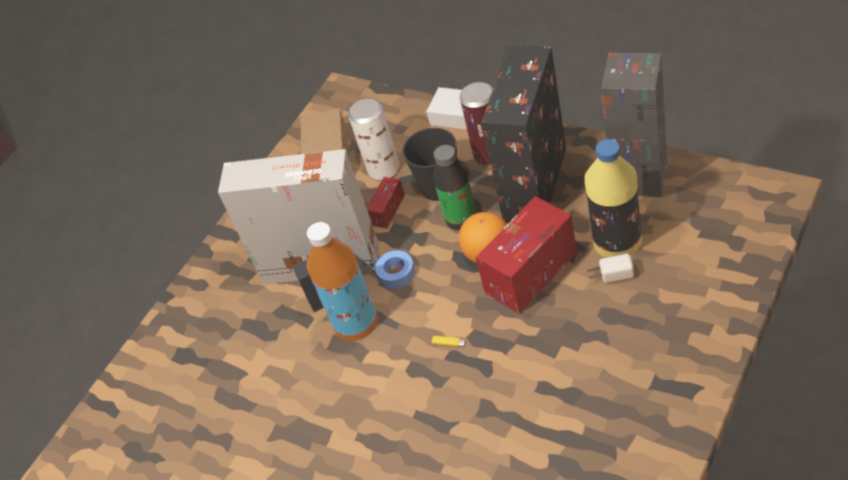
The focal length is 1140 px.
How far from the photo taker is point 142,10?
3410 mm

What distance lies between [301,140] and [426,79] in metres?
1.178

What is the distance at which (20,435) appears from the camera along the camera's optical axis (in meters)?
2.469

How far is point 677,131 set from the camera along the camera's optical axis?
8.745ft

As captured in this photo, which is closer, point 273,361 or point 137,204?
point 273,361

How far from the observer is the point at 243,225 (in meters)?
1.612

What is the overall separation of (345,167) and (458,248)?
233 mm

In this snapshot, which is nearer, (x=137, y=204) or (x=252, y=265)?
(x=252, y=265)

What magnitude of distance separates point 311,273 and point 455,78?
1511 mm

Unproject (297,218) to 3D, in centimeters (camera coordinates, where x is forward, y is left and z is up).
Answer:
(159.6, 17.7, 3.0)

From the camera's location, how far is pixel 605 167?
150.4 cm

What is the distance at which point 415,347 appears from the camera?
1585 mm

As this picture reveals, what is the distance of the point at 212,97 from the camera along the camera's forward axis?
3082mm

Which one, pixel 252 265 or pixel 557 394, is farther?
pixel 252 265

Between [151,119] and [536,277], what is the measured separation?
178.2 cm

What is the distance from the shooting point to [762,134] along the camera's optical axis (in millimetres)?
2607

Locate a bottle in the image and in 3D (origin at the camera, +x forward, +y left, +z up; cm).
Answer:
(453, 188), at (163.7, -4.2, 7.4)

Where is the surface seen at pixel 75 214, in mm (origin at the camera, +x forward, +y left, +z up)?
(2889, 884, 65)
